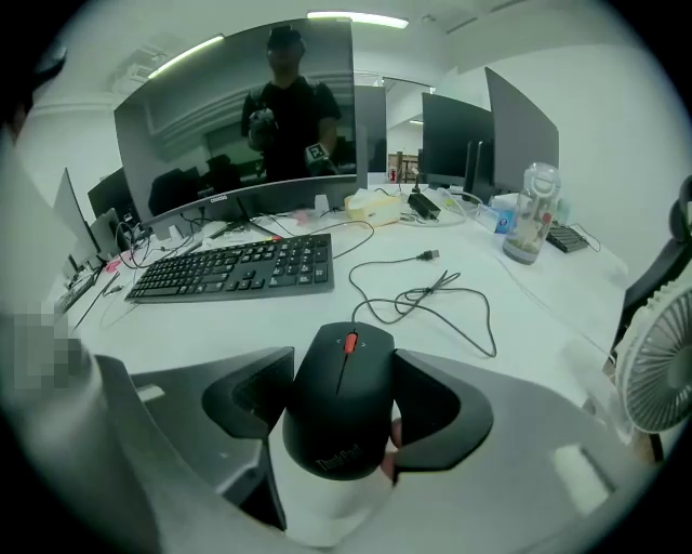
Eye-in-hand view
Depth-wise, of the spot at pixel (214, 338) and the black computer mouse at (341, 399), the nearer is the black computer mouse at (341, 399).
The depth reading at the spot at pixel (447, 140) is 52.7 cm.
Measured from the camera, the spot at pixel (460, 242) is 28.5 cm away.
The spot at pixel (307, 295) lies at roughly 19.3 cm from the camera.
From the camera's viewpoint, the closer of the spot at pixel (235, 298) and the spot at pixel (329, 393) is the spot at pixel (329, 393).
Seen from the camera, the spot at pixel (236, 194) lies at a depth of 28.6 cm.
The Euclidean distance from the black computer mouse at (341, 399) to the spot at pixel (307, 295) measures 13.2 cm.
